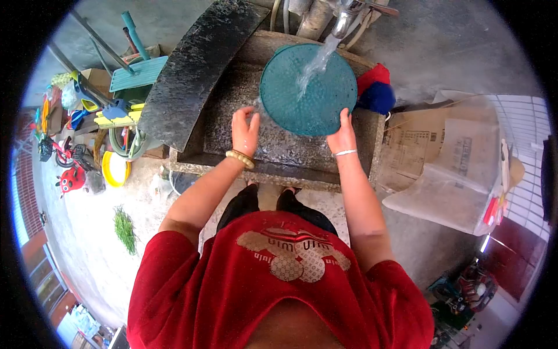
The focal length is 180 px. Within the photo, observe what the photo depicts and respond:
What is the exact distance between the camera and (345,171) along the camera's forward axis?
1.357ft

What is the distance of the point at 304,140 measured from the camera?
0.681 metres

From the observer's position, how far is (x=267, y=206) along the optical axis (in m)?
1.245

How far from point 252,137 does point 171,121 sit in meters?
0.245

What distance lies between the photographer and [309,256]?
0.248 m

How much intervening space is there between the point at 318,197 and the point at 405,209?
2.169 ft

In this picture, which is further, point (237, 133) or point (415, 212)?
point (415, 212)

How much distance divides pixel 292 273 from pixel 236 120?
34.4 cm

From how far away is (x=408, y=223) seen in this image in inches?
51.80

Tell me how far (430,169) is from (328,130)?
2.488 feet

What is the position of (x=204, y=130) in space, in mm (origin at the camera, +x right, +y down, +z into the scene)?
(-305, -191, 616)

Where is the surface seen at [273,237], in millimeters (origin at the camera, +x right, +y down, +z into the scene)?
(-17, 91, 275)

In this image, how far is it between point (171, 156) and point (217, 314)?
0.440 metres

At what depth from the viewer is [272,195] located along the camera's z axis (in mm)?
1280

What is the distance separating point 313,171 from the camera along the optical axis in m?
0.706

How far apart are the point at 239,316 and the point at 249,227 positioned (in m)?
0.169

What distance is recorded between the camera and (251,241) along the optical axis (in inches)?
9.64

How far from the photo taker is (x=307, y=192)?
1267 mm

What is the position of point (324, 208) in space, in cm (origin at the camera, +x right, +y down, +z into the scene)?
(30.6, 21.1, 133.1)
